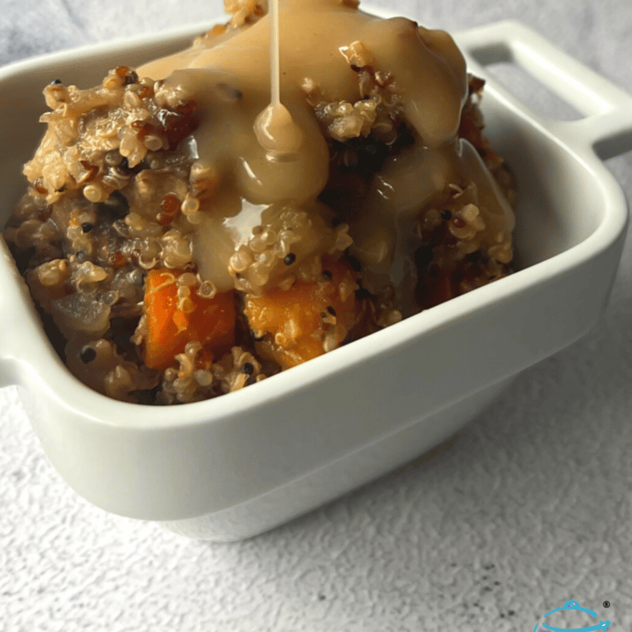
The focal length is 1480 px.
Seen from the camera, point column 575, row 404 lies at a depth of 35.6 cm.
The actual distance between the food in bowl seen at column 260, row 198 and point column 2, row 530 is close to 10.4 cm.
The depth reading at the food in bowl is 28.6 cm.
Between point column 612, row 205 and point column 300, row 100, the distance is 7.0 cm.
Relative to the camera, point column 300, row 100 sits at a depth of 29.1 cm.
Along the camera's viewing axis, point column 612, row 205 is 30.8 cm out.
